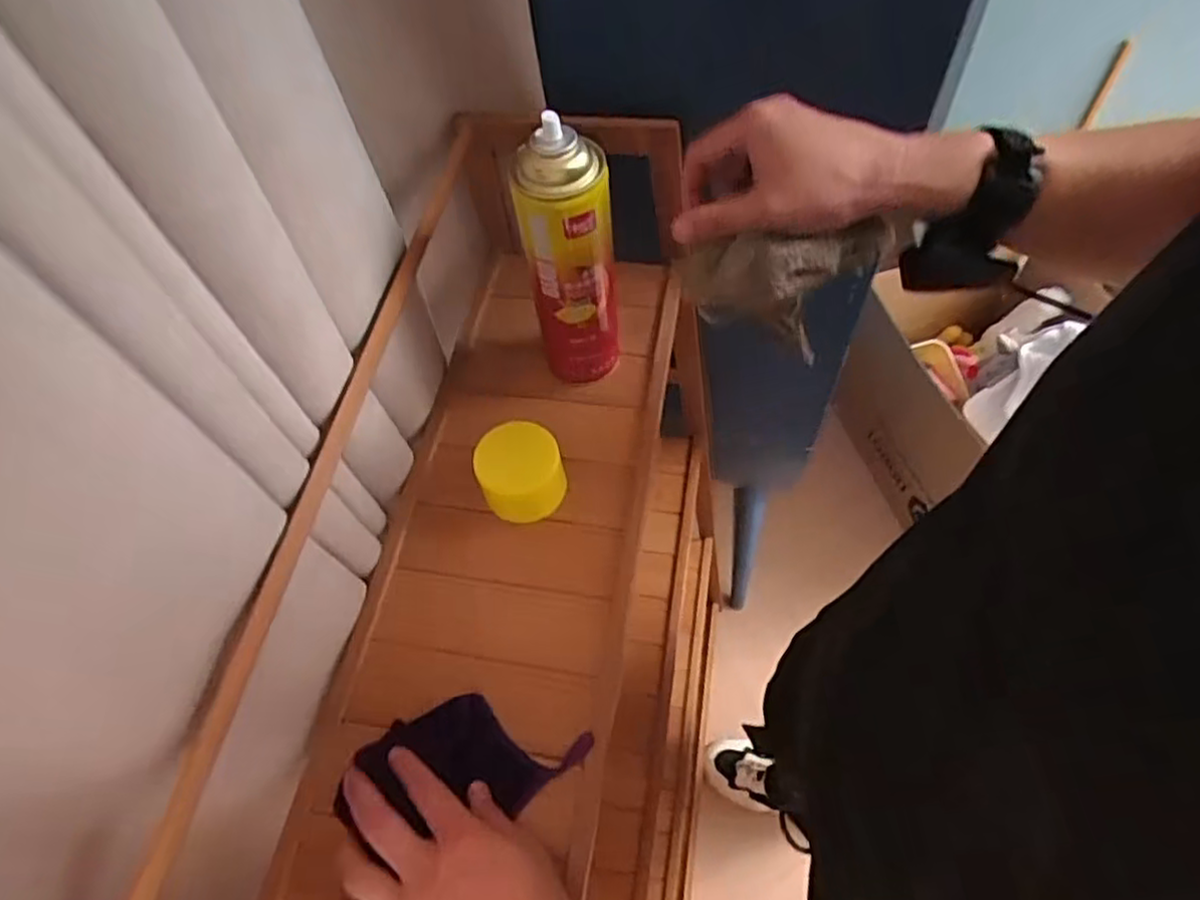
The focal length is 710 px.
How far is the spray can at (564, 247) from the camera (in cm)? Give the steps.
Endpoints: (551, 110), (572, 383)
Physical size ~ 22.1 cm
Size in pixels = sqrt((572 - 551)**2 + (383 - 110)**2) = 274 px
Distance from the camera = focal length * physical size / size in pixels = 710 * 22.1 / 274 = 57.3 cm
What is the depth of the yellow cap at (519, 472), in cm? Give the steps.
Endpoints: (519, 420), (519, 523)
Physical size ~ 8.5 cm
Size in pixels = 523 - 420 = 103 px
Distance from the camera = focal length * physical size / size in pixels = 710 * 8.5 / 103 = 58.6 cm
